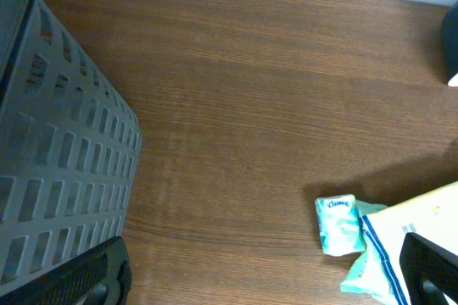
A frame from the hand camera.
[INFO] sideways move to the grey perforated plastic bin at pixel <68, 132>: Left: 15.0 cm.
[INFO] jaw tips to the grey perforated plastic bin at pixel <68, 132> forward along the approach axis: 12.1 cm.
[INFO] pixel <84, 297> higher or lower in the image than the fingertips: Lower.
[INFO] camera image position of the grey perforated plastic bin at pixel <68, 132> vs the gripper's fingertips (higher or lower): Higher.
